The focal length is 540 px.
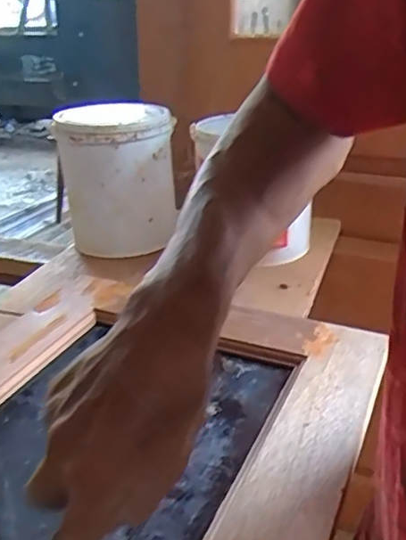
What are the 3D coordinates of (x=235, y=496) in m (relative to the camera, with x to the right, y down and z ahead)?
(0.023, 0.165, 0.388)

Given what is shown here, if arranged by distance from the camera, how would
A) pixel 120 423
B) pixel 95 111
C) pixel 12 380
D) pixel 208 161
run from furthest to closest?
pixel 95 111 > pixel 12 380 > pixel 208 161 > pixel 120 423

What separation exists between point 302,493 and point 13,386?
0.30 m

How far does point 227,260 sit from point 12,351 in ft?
1.12

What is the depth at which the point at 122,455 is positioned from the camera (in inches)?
10.51

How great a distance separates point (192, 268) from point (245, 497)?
185 millimetres

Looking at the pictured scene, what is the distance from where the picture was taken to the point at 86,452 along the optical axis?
0.26 m

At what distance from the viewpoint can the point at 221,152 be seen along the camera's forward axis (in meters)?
0.37

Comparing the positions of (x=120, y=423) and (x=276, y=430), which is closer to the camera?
(x=120, y=423)

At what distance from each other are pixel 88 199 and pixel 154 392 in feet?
1.90

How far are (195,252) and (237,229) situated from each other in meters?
0.03

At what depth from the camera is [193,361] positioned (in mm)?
291

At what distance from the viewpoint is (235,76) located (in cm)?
118.6

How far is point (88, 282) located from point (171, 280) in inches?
16.26

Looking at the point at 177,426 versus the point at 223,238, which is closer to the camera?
the point at 177,426

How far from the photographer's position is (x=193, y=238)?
1.070ft

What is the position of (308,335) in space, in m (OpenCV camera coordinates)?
(0.111, 0.069, 0.572)

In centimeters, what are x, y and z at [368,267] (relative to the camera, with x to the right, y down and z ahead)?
(41.1, -0.5, 135.3)

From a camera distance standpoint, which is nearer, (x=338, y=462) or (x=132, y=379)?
(x=132, y=379)

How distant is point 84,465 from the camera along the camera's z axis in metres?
0.26

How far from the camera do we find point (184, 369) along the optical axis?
288 millimetres

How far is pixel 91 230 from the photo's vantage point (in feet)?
2.71

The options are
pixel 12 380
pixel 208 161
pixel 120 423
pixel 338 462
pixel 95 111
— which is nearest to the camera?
pixel 120 423
